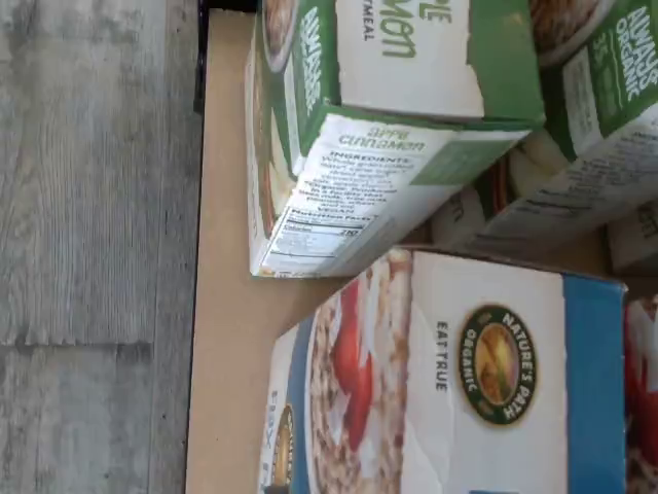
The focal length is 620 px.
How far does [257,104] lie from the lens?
0.285 meters

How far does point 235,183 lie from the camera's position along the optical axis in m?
0.366

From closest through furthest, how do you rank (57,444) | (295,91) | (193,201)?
(295,91) < (57,444) < (193,201)

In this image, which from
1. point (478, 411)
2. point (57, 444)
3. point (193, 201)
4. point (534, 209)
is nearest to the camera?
point (478, 411)

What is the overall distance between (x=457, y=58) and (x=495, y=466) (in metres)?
0.109

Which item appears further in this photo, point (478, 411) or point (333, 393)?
point (333, 393)

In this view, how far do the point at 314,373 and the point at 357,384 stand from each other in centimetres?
5.3

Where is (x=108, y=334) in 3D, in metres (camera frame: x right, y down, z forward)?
(-0.149, 0.050, 0.404)

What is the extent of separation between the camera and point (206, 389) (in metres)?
0.334

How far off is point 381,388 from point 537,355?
40 mm

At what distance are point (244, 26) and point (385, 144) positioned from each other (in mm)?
249

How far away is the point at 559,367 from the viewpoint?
0.511 ft

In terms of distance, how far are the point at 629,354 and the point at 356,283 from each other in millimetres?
93

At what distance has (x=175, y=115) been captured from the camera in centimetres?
45.5

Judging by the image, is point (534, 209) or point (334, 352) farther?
point (534, 209)

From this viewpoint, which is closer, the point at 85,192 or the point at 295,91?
the point at 295,91

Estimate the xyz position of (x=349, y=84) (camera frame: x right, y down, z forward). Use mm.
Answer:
(3, -46, 165)

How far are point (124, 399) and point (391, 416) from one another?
29.3cm

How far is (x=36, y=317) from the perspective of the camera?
0.399 metres

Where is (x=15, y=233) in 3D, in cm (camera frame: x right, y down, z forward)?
(-21.1, -1.7, 41.0)

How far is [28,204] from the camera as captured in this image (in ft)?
1.369

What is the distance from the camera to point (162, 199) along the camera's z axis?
0.436m

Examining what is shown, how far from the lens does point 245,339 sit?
1.128 ft
